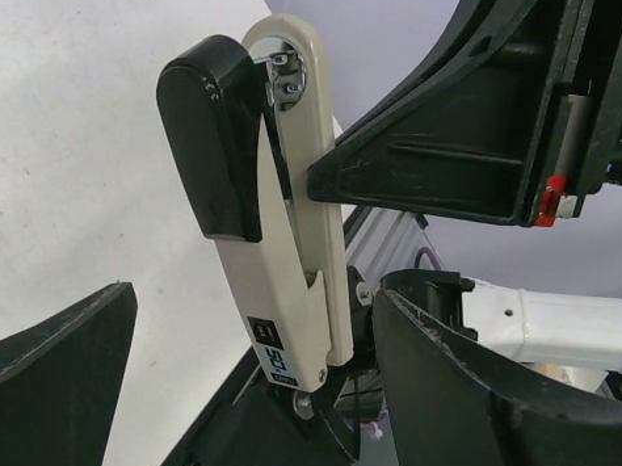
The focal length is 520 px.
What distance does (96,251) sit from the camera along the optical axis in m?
0.367

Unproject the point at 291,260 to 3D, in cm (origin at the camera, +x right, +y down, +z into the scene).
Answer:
(-0.7, 1.0, 19.4)

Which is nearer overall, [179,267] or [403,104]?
[403,104]

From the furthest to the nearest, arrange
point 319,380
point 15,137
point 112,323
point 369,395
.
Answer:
point 369,395 → point 15,137 → point 319,380 → point 112,323

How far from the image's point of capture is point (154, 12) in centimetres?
48.3

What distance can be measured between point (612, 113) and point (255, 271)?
133 mm

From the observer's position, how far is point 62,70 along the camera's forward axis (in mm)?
388

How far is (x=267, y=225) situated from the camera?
17.6cm

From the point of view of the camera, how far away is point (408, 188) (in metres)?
0.202

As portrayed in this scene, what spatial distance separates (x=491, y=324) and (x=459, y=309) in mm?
26

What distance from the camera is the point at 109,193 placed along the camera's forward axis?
1.279 feet

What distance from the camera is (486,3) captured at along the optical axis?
0.202m

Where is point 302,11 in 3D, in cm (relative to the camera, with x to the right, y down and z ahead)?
(-1.2, -28.4, 66.3)

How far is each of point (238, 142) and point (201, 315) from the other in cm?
29.1

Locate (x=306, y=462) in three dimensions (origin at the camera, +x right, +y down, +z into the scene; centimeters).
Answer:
(-0.4, 20.6, 46.0)

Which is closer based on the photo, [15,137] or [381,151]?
[381,151]

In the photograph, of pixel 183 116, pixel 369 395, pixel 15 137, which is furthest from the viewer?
pixel 369 395

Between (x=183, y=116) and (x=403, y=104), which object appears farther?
(x=403, y=104)

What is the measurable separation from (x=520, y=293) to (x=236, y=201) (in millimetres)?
342

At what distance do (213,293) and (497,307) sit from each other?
9.27 inches

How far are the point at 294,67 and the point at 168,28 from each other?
358 mm

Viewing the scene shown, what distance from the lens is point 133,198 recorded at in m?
0.405

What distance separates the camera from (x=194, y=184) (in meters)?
0.170
